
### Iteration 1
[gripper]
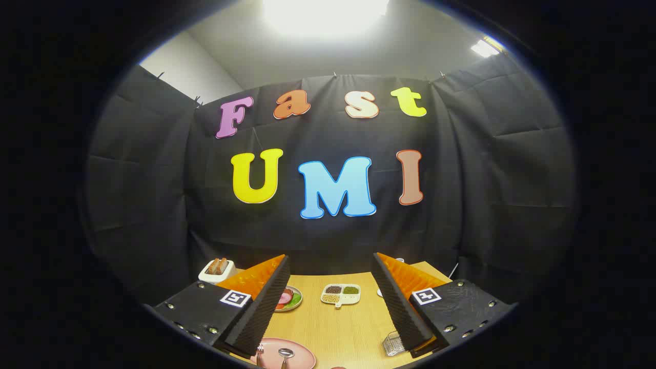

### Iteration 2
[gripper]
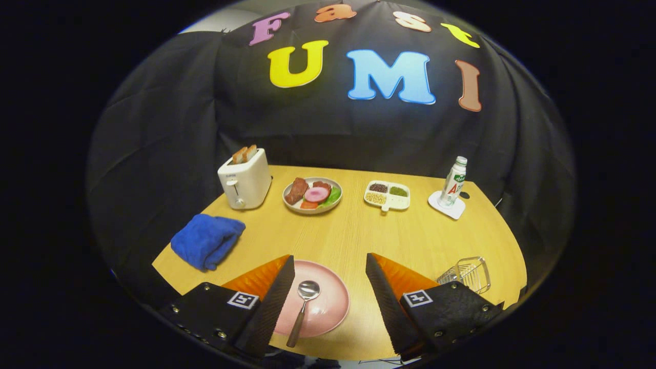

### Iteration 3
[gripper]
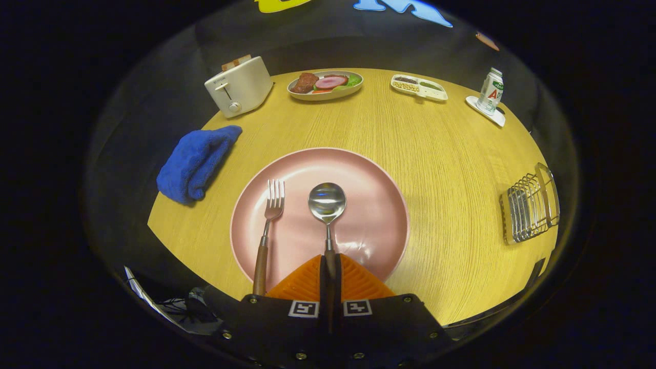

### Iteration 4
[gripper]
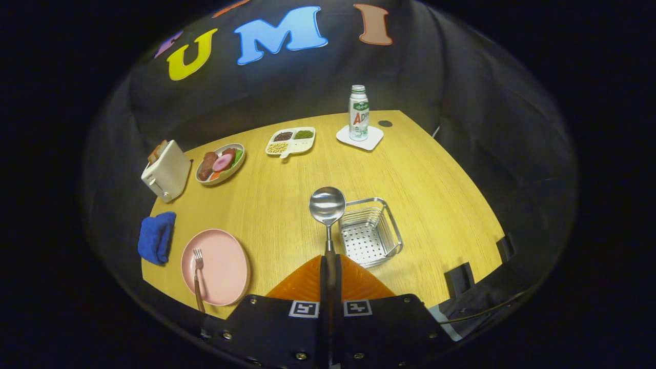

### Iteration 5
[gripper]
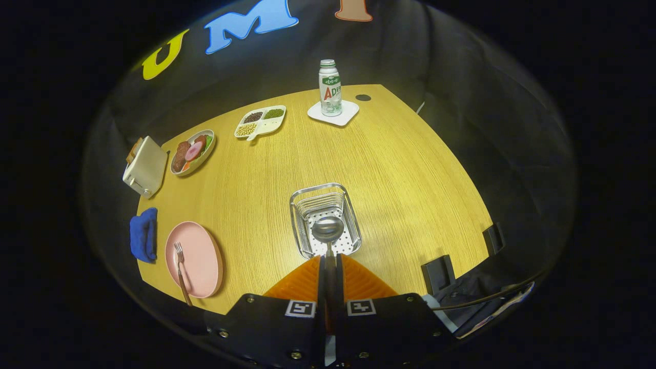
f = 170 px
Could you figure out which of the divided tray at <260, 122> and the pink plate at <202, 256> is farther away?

The divided tray

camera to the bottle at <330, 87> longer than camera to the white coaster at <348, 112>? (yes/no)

No

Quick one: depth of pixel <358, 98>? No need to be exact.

541 mm

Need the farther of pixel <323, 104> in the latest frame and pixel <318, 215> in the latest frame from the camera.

Pixel <323, 104> in the latest frame

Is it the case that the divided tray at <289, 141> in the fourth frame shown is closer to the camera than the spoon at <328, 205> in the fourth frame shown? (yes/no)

No

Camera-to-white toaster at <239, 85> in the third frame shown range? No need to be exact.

278 mm

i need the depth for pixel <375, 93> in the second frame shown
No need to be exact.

572 mm

